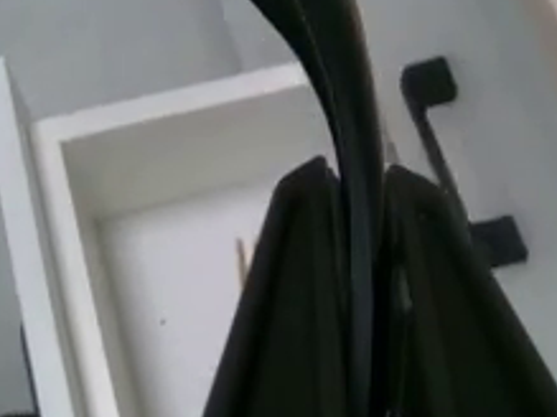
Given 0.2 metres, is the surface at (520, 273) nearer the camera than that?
no
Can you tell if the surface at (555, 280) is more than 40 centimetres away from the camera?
no
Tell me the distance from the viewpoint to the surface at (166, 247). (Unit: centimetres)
63.9 centimetres
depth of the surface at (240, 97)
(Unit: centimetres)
53.5 centimetres
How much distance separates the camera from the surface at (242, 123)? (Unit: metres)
0.567 metres
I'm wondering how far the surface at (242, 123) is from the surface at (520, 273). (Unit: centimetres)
26.8 centimetres
